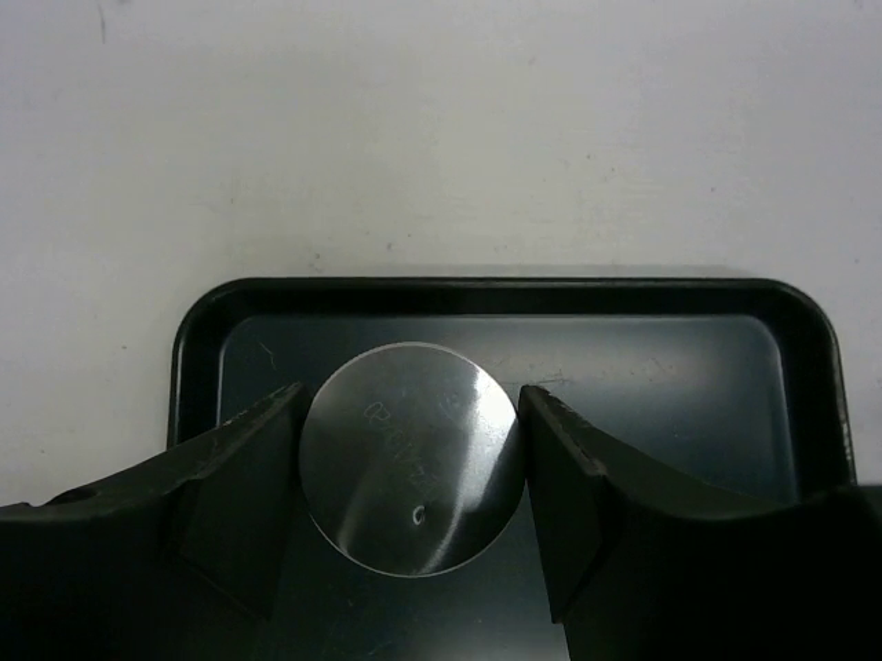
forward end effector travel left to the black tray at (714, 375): 92 millimeters
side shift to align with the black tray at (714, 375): Right 164 millimeters
